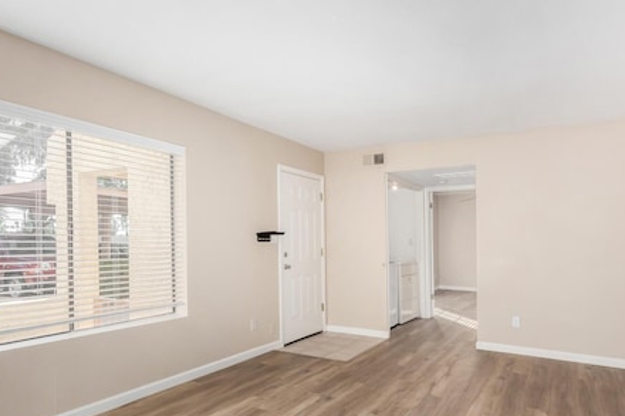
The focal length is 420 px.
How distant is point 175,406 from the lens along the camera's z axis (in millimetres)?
3154

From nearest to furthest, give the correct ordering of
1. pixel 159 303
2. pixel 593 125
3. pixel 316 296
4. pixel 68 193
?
pixel 68 193 < pixel 159 303 < pixel 593 125 < pixel 316 296

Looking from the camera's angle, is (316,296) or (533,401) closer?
(533,401)

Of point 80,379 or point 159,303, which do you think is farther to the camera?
point 159,303

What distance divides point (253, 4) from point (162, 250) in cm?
224

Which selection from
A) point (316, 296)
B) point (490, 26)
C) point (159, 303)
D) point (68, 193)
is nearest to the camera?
point (490, 26)

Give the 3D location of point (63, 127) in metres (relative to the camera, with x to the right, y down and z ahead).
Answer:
(-1.75, -0.56, 3.01)

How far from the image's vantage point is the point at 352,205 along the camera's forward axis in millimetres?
5709

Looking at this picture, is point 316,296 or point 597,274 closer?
point 597,274

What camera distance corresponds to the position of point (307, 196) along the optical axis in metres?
5.59

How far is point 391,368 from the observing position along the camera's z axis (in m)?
4.11

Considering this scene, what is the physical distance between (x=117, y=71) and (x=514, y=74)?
301 cm

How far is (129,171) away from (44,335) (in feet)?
4.52

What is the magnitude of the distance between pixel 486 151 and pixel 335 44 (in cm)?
288

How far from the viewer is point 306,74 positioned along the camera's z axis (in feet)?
10.6

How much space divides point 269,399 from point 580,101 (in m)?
3.74

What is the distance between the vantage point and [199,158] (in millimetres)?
4017

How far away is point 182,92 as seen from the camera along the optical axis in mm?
3699

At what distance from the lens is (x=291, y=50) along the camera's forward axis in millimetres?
2850

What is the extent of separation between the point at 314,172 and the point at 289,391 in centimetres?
305

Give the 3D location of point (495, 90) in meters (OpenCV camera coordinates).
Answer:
(1.51, -0.97, 3.48)

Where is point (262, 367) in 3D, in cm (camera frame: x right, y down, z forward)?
(-51, 164, 416)

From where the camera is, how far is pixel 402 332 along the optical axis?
5.67m
